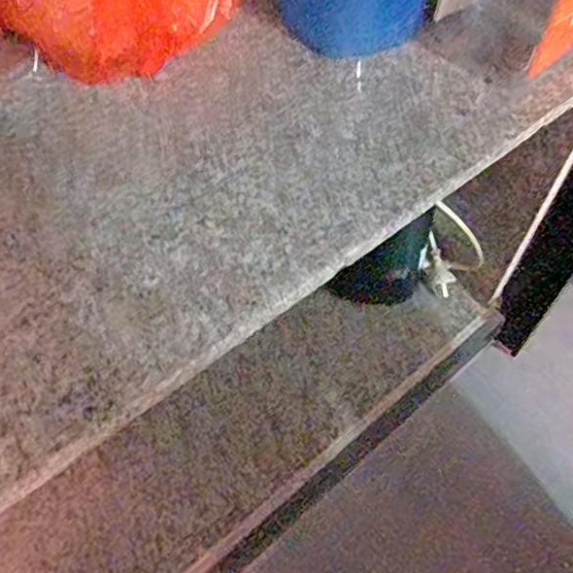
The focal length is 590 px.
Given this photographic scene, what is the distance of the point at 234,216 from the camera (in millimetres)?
359

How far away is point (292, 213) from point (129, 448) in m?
0.390

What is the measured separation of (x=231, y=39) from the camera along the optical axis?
462mm

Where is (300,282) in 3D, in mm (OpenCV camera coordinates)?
(8, -3, 334)

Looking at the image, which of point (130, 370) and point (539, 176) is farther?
point (539, 176)

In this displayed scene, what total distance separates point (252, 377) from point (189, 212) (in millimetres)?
367

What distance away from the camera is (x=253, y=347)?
2.328ft

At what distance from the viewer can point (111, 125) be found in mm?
401

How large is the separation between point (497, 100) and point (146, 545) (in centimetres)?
51.5

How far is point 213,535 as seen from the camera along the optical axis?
606mm

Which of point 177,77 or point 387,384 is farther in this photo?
point 387,384

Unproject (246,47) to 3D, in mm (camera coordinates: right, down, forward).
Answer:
(-32, -190, 457)

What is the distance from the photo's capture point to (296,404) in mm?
679

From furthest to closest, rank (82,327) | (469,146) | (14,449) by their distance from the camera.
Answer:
(469,146) > (82,327) > (14,449)

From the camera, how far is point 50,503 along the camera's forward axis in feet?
2.001

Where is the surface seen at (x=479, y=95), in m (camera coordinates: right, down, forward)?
(0.144, -0.143, 0.432)

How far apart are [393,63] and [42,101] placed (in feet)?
0.865

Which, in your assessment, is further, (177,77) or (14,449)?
(177,77)

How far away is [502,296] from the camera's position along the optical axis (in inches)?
29.93

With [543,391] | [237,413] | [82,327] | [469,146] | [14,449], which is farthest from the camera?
[543,391]

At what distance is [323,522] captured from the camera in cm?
65.3

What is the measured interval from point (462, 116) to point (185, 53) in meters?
0.216

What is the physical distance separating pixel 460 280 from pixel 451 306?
0.120ft
